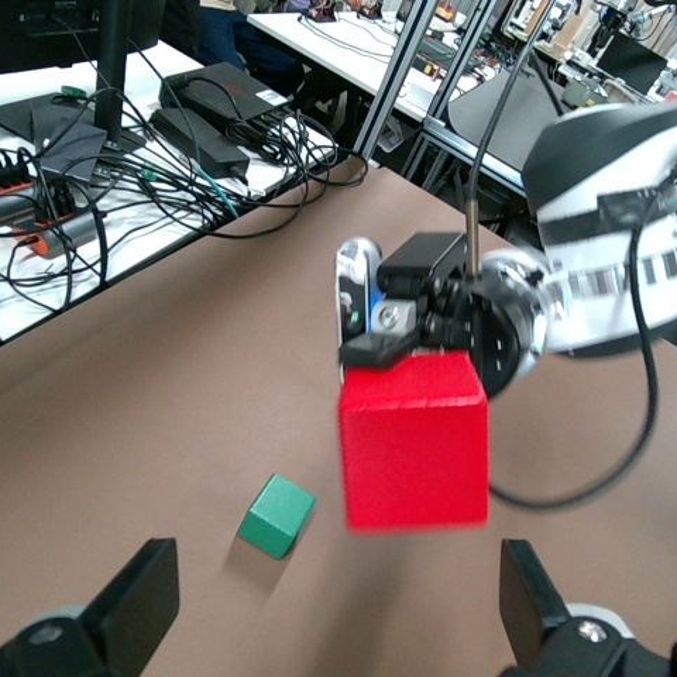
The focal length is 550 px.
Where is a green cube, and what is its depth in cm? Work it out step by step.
Location: (275, 518)
Opposite edges: (258, 546), (294, 486)
Span in the image = sqrt((294 - 258)**2 + (546 - 486)**2) = 70 px
True span ~ 6.6 cm
Distance from the camera = focal length * true span / span in the image = 550 * 6.6 / 70 = 51.9 cm
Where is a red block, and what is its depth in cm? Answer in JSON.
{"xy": [413, 419], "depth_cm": 25.8}
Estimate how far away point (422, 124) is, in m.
1.937
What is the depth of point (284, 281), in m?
0.881
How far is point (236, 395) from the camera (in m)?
0.669
